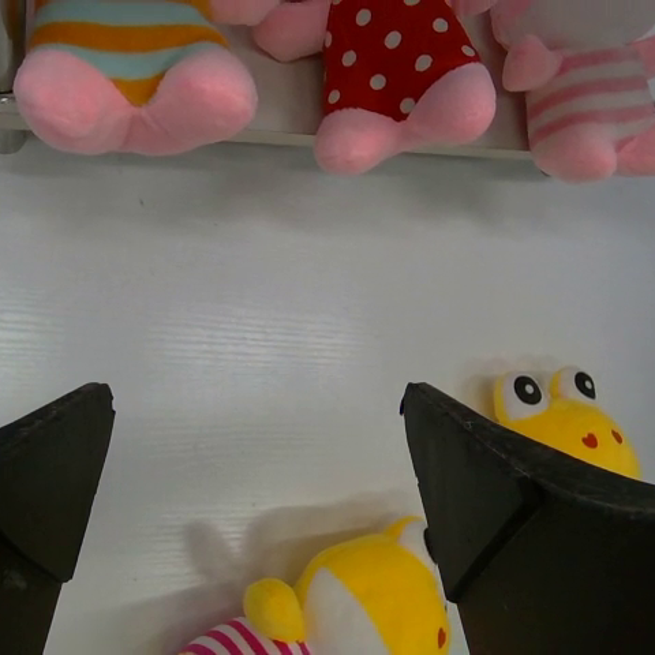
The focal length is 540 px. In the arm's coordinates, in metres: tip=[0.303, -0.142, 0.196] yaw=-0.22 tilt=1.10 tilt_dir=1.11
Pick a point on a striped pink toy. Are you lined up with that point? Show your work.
Striped pink toy: at (581, 62)
Where the gripper would land, going straight down: (134, 407)
Gap right in the image ≈ 0.251 m
Gap up in the image ≈ 0.217 m
Image right, in the arm's axes = (cos(yaw), sin(yaw)) = (cos(-0.22), sin(-0.22)) = (0.976, -0.218)
Image up, in the arm's axes = (-sin(yaw), cos(yaw)) = (0.218, 0.976)
Move = gap right × image right + gap up × image up = 0.251 × (0.976, -0.218) + 0.217 × (0.218, 0.976) = (0.292, 0.157) m
Target = tip + move = (0.303, -0.142) + (0.292, 0.157) = (0.595, 0.015) m
Distance to move = √(0.292² + 0.157²) = 0.332 m
Lined up (within 0.02 m)? 0.332 ≥ 0.02, so no
